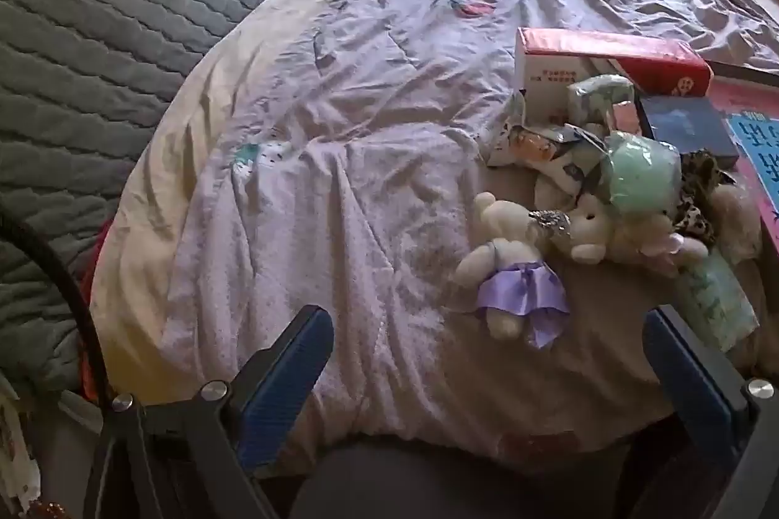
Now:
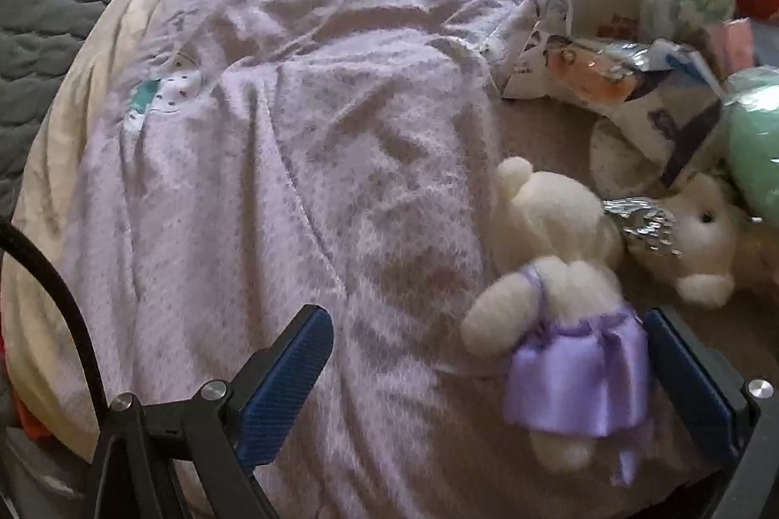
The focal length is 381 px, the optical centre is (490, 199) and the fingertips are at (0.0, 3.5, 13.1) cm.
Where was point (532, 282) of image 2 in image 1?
[490, 248]
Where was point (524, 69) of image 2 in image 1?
[498, 147]
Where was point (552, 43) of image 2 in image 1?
[513, 131]
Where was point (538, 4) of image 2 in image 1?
[512, 103]
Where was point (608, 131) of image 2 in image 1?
[545, 180]
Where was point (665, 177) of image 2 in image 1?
[576, 202]
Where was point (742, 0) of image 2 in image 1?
[648, 84]
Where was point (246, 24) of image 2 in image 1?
[319, 113]
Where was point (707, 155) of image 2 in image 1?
[602, 188]
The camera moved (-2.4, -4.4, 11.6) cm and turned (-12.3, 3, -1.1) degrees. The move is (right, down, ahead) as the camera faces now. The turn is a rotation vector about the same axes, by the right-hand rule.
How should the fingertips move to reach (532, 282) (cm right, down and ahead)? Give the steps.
Same point in image 1: (490, 248)
Lens distortion: small
Without the rotation = (490, 248) rotated by (12.3, -3, 1.1) degrees = (470, 166)
Disparity in y = 166 − 282 = -116 px
Pixels from centre = 166 − 199 = -33 px
Depth = (focal length × move down − pixels from centre × move ahead) ÷ disparity = (381 × (-4.4) − (-33) × 11.6) ÷ (-116) = (-1676.4 − (-382.8)) ÷ (-116) = -1293.6 ÷ (-116) = 11.2 cm
Right of the camera = (x − centre x) × depth ÷ focal length = (532 − 490) × 11.2 ÷ 381 = 1.2 cm
Down from the camera = (y − centre y) × depth ÷ focal length = (282 − 199) × 11.2 ÷ 381 = 2.4 cm
Offset = (right, down, depth) − fingertips = (1.2, 2.4, 11.2) − (0.0, 3.5, 13.1) = (1.2, -1.1, -1.9) cm
If I closed now, would that point be between the fingertips? maybe
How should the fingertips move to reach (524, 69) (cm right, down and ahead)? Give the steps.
Same point in image 1: (498, 147)
Lens distortion: small
Without the rotation = (498, 147) rotated by (12.3, -3, 1.1) degrees = (480, 60)
Disparity in x = 480 − 524 = -44 px
Pixels from centre = 480 − 490 = -10 px
Depth = (focal length × move right − pixels from centre × move ahead) ÷ disparity = (381 × (-2.4) − (-10) × 11.6) ÷ (-44) = (-914.4 − (-116)) ÷ (-44) = -798.4 ÷ (-44) = 18.1 cm
Right of the camera ≈ 1.7 cm
Down from the camera ≈ -6.5 cm
Offset = (right, down, depth) − fingertips = (1.7, -6.5, 18.1) − (0.0, 3.5, 13.1) = (1.7, -10.0, 5.0) cm
If I closed now, would that point be between the fingertips? no
